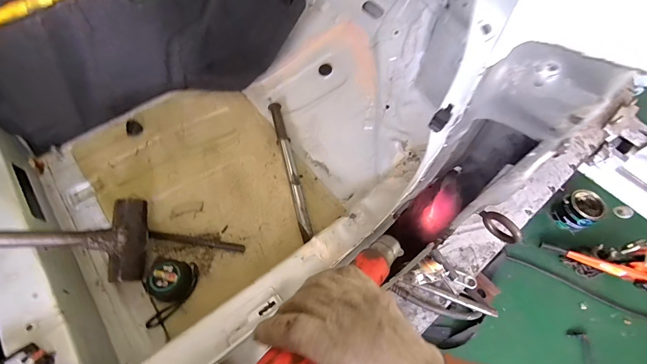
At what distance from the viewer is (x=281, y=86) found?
0.74 meters

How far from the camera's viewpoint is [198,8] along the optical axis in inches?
25.98

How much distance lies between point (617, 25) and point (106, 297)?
219.7 centimetres

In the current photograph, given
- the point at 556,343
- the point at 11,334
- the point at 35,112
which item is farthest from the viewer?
the point at 556,343

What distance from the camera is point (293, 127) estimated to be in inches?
27.50

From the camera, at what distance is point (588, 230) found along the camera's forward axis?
1496mm

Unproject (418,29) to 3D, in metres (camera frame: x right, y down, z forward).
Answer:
(0.185, -0.296, 0.623)

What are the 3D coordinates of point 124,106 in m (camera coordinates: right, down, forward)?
(-0.437, -0.166, 0.701)

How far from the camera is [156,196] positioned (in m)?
0.62

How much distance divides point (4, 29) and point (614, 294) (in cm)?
214.8

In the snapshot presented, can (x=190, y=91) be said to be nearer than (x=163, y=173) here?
No

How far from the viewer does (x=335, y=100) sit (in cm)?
69.7

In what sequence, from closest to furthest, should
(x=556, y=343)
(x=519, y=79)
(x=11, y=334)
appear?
(x=519, y=79) → (x=11, y=334) → (x=556, y=343)

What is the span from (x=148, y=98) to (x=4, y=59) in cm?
23.0

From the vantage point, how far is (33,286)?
1.504 ft

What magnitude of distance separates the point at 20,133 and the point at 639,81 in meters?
2.50

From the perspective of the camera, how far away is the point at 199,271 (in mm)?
556

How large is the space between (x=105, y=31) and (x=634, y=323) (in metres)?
2.06

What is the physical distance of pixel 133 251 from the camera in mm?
520

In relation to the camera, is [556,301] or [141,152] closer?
[141,152]

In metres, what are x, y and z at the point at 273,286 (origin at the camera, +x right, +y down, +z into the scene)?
(-0.069, 0.144, 0.444)
